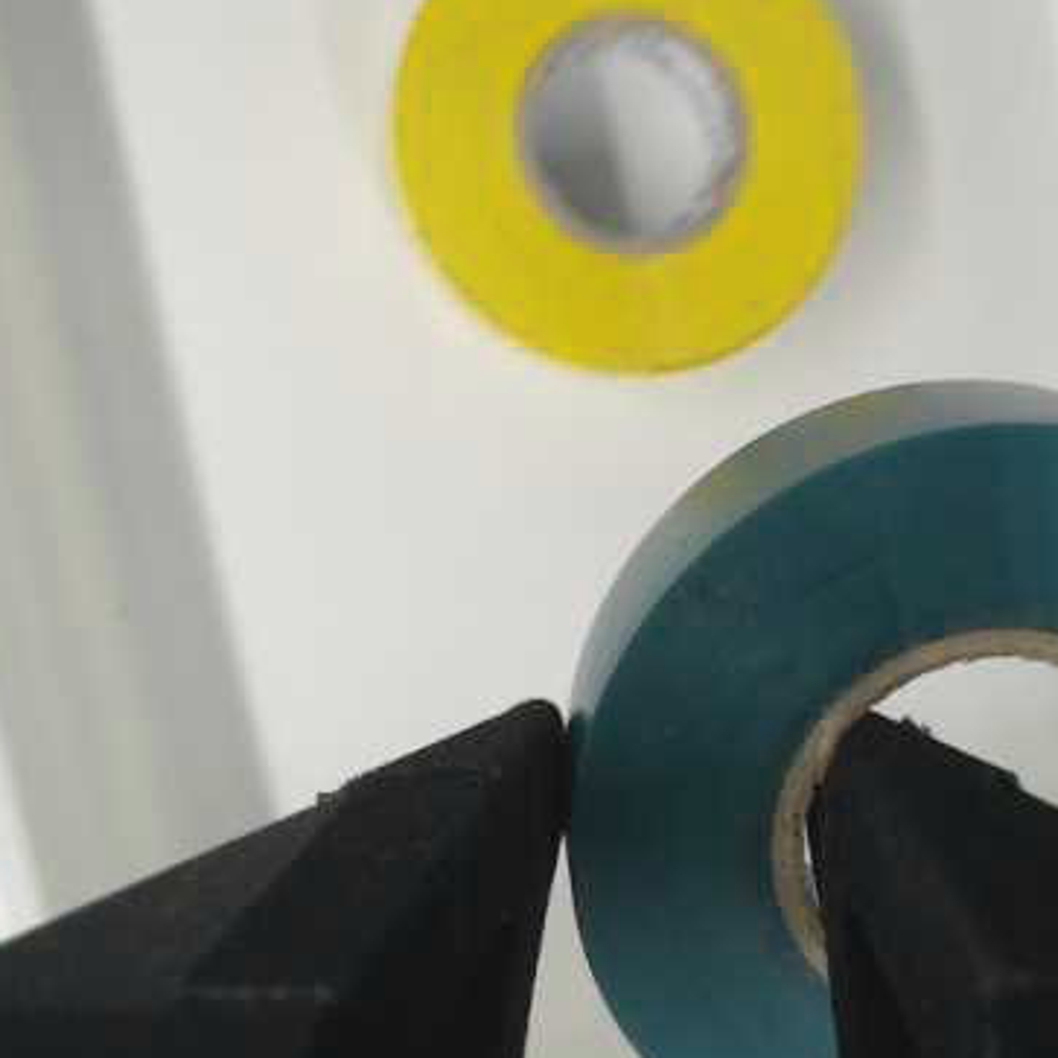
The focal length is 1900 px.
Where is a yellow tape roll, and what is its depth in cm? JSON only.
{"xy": [590, 301], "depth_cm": 29.8}
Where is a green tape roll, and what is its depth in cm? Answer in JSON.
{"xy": [907, 529], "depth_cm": 13.8}
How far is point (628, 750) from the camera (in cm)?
14.5
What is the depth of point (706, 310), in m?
0.302
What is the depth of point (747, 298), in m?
0.303
